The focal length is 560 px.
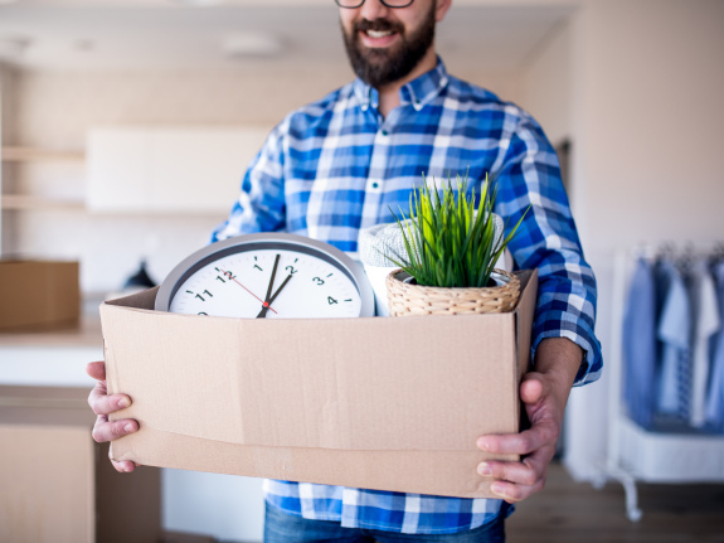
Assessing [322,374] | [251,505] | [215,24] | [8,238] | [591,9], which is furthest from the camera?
[8,238]

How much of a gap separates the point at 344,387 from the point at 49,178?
5.21m

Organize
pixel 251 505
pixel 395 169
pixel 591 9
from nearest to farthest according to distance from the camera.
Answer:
1. pixel 395 169
2. pixel 251 505
3. pixel 591 9

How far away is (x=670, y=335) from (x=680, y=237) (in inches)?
31.6

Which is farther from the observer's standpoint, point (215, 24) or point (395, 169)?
point (215, 24)

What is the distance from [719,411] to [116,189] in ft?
13.7

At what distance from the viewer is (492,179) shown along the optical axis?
0.86 m

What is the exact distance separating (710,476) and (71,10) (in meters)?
4.27

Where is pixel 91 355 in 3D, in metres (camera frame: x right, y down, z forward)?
(-0.89, 0.28, 1.84)

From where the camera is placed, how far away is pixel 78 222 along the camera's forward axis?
191 inches

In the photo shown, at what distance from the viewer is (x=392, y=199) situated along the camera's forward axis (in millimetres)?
952

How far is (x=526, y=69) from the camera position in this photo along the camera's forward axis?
4.57 meters

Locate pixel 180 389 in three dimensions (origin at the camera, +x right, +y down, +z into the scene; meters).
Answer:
(-0.18, 0.12, 0.56)

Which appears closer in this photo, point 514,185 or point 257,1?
point 514,185

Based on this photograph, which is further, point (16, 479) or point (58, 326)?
point (58, 326)

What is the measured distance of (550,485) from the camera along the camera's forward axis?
3052 millimetres

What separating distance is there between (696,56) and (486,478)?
3.34 metres

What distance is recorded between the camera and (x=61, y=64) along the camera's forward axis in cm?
464

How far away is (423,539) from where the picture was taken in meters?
0.88

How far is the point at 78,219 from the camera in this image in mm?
4858

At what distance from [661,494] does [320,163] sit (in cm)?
291

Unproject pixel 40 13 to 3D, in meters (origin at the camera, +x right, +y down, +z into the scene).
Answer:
(-1.95, -1.57, 3.39)

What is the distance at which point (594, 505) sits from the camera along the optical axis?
2785 millimetres
